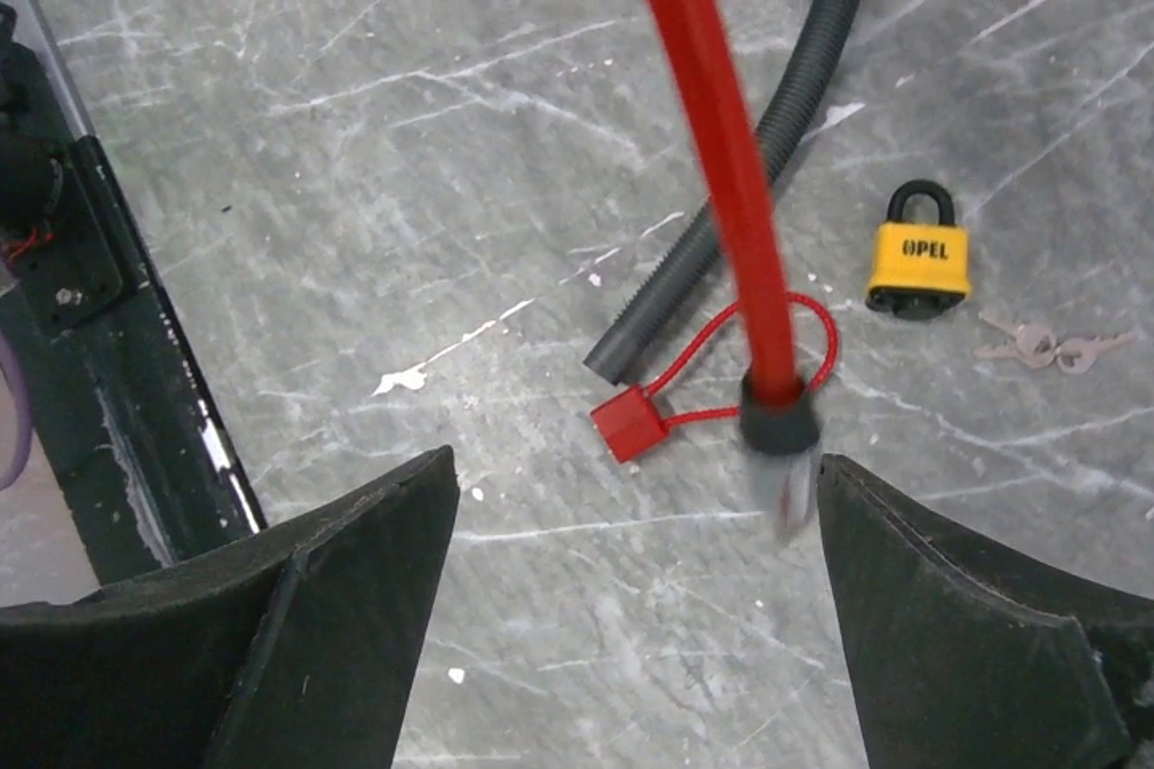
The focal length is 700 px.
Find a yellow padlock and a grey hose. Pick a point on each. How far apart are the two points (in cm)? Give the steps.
Yellow padlock: at (919, 287), depth ~ 34.2 cm
Grey hose: at (688, 263), depth ~ 37.2 cm
Offset across the image ~ 11.4 cm
Depth offset = 37.2 - 34.2 = 3.0 cm
Straight-line distance = sqrt(offset across the image**2 + depth offset**2) = sqrt(11.4**2 + 3.0**2) = 11.8 cm
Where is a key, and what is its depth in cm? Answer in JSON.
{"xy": [1079, 351], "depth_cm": 35.4}
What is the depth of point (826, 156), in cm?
38.2
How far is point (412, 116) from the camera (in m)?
0.427
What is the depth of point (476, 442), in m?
0.410
